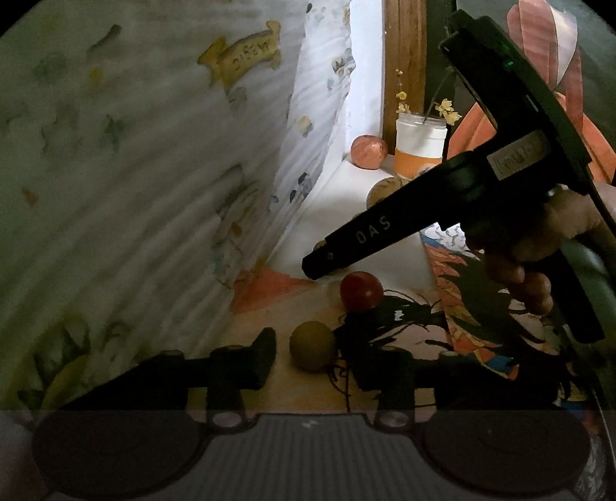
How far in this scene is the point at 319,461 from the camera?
0.046 metres

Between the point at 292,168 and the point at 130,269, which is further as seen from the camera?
the point at 292,168

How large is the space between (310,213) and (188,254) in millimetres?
220

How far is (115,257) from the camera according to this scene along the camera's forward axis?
0.063 metres

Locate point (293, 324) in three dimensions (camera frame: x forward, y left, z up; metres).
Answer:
(0.180, 0.010, -0.037)

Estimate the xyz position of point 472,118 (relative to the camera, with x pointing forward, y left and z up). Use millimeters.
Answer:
(569, -417, 378)

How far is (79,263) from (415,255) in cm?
25.1

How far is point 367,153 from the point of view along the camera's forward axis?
0.436 meters

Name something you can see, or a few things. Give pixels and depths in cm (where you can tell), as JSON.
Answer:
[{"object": "yellow-green ball fruit", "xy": [313, 345], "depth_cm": 14.6}, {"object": "brown fruit", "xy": [319, 245]}, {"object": "striped fruit", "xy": [385, 189]}, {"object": "poster", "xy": [277, 285], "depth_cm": 20.3}]

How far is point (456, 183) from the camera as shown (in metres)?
0.108

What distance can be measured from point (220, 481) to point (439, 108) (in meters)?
0.406

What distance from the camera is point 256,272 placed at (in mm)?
177

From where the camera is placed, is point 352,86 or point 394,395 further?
point 352,86

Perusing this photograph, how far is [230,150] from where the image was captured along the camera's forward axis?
0.355ft

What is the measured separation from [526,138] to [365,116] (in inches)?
17.36

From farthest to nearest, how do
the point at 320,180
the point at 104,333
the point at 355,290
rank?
1. the point at 320,180
2. the point at 355,290
3. the point at 104,333

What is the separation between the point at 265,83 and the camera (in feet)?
0.391

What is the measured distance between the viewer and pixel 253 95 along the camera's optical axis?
11.2 centimetres
